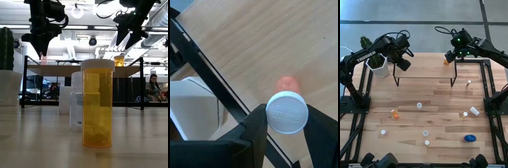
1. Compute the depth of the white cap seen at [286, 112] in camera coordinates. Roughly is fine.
92 millimeters.
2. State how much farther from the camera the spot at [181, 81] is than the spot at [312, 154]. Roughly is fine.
194 millimeters.
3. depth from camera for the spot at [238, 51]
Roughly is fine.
154 millimeters.
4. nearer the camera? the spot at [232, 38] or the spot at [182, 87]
The spot at [232, 38].
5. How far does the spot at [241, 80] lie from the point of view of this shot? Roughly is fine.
158 millimeters.
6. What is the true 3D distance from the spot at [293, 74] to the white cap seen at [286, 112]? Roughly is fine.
68 millimeters.
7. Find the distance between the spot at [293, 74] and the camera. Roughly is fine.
151 millimeters.
